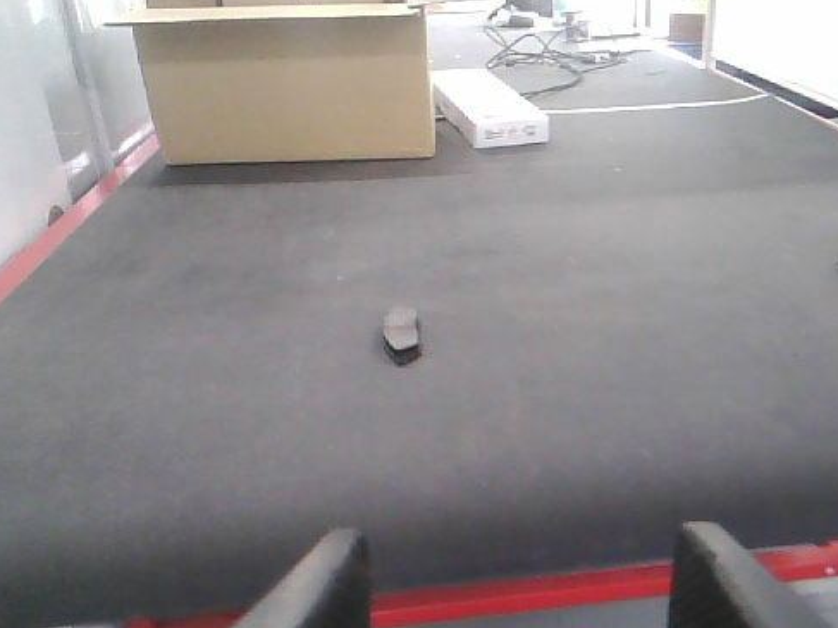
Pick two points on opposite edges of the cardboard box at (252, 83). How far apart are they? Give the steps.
Physical size ≈ 44.4 cm
Edges: (147, 87), (429, 79)
Size in the image = √((429 − 147)² + (87 − 79)²) = 282 px
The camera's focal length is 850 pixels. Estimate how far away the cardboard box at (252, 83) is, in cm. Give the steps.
Depth = focal length × physical size / size in the image = 850 × 44.4 / 282 = 133.8 cm
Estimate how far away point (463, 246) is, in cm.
105.7
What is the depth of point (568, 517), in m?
0.612
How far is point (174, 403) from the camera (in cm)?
73.2
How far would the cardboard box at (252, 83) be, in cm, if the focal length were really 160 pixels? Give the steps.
Depth = focal length × physical size / size in the image = 160 × 44.4 / 282 = 25.2 cm
